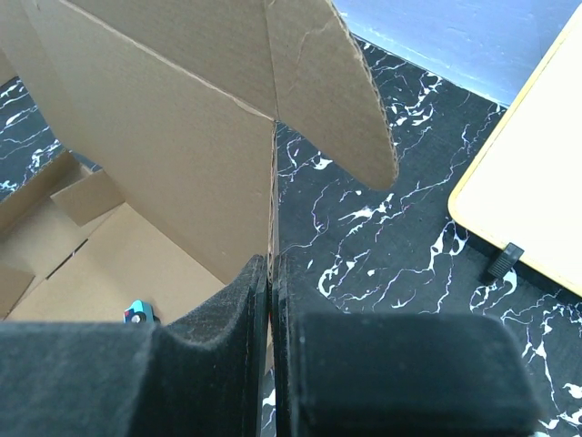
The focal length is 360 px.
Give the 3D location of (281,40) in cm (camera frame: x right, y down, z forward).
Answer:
(-0.3, -5.1, 10.0)

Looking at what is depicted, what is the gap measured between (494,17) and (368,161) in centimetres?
39.6

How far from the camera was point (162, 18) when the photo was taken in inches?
5.28

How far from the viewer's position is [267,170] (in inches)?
5.74

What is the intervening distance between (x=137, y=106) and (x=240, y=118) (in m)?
0.092

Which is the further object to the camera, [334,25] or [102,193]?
[102,193]

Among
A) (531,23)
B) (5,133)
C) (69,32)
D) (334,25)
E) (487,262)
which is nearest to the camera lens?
(334,25)

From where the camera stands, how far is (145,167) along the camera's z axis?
0.844 feet

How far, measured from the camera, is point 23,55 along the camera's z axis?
275mm

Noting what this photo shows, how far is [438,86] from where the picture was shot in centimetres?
43.8

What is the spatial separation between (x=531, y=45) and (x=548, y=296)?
0.848ft

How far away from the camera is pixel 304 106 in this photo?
0.107 metres

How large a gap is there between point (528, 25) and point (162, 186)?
1.286 feet

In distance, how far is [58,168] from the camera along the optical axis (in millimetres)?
407

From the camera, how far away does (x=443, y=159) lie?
389 mm

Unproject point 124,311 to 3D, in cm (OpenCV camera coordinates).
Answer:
(-16.9, 9.1, 35.9)

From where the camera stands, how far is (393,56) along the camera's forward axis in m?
0.473

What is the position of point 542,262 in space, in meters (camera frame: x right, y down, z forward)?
(0.207, 0.034, 0.292)

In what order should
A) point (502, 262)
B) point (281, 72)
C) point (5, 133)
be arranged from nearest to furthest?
point (281, 72), point (502, 262), point (5, 133)

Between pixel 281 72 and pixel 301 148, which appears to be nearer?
pixel 281 72

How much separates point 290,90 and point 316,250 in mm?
264

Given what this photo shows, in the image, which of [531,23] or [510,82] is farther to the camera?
[510,82]

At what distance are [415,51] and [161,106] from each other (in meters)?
0.403
